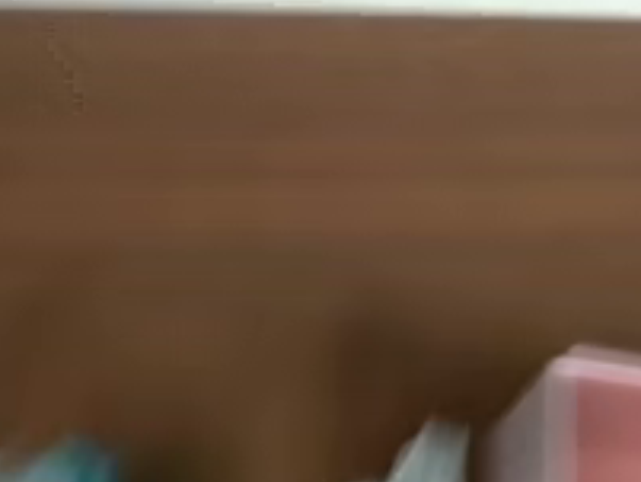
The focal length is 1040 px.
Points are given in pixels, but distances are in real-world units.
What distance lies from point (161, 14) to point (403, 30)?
0.460 feet

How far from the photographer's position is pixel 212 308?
503 millimetres

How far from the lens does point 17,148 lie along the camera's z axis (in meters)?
0.535

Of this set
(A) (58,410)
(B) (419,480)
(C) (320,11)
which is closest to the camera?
(B) (419,480)

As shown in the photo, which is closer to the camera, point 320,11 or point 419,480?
point 419,480

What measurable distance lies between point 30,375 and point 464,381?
20.4 cm

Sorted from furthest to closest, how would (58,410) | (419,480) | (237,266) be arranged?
1. (237,266)
2. (58,410)
3. (419,480)

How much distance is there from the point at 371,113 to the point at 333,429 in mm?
187

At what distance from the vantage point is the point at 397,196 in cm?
55.1

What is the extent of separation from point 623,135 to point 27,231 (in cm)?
33.3

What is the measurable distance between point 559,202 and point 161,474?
0.258 metres

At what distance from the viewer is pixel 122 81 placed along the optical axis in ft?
1.856

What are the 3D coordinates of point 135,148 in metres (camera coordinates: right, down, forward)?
(-0.097, -0.048, 0.545)

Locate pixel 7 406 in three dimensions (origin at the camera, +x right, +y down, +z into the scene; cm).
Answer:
(-14.1, 7.5, 46.4)

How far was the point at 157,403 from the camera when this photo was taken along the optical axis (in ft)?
1.556

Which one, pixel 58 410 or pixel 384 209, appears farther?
pixel 384 209

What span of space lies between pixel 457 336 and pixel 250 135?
0.155 m

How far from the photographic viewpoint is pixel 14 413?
1.518 feet

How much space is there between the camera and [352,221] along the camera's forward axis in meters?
0.539

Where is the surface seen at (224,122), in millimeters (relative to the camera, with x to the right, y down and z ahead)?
(-51, -63, 561)

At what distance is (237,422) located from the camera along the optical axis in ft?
1.557

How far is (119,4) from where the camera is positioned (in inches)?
23.38

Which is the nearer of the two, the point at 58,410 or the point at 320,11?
the point at 58,410
